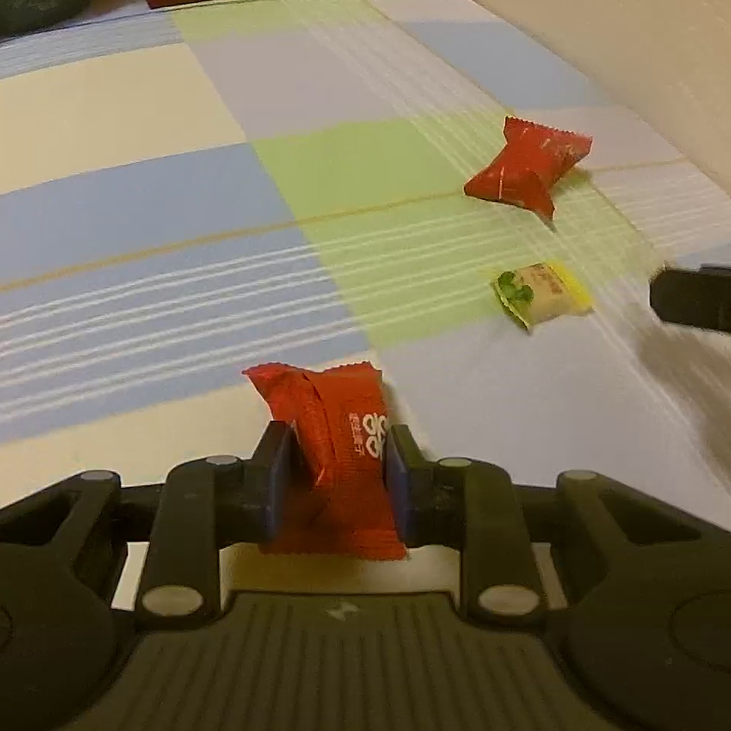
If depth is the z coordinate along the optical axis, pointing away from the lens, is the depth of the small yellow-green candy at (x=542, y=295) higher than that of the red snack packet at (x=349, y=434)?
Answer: yes
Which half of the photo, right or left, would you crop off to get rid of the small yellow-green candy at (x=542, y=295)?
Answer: right
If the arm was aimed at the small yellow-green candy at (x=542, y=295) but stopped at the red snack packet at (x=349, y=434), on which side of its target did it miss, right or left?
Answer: left
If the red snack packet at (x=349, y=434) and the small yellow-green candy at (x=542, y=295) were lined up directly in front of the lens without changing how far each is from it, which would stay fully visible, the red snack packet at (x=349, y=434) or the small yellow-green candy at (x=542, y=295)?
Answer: the red snack packet
